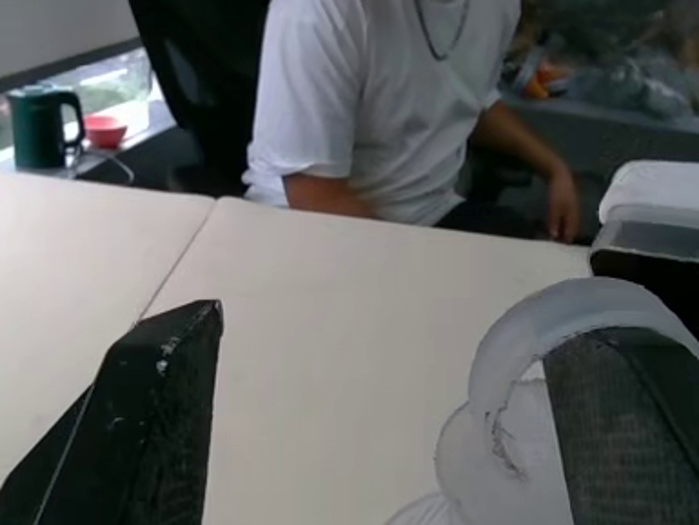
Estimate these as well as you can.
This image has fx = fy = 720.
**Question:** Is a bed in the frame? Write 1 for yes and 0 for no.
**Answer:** 0

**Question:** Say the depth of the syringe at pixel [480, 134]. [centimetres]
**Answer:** I'd need a view that shows the syringe, and this one doesn't.

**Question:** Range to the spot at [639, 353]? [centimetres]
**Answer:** ~8.0 cm

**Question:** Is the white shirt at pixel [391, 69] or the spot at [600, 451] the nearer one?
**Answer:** The spot at [600, 451]

